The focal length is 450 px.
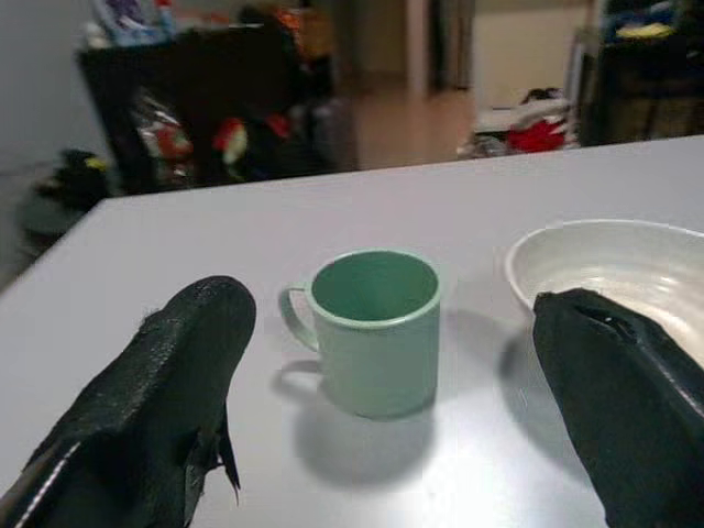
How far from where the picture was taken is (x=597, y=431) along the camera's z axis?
0.252 feet

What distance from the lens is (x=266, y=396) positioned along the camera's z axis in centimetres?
31.2

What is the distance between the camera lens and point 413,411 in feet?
0.95

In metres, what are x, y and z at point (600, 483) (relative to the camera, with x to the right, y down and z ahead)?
(0.043, 0.039, 0.079)

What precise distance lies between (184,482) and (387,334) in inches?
7.11

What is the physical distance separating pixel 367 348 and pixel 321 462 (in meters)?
0.08

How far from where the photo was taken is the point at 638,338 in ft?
0.23

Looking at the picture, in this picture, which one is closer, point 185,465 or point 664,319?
point 185,465

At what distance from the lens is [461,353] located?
0.33m

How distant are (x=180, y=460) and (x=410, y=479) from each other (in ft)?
0.71

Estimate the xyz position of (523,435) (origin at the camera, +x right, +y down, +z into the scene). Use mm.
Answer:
(100, 102, 266)

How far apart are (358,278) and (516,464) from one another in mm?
147

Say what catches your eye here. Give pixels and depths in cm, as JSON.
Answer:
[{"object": "mug", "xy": [374, 329], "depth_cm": 24.2}]

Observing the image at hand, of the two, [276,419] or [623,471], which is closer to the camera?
[623,471]

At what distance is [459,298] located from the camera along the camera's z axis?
378 mm

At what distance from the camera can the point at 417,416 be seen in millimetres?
287

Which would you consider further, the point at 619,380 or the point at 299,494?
the point at 299,494

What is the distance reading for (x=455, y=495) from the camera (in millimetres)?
244
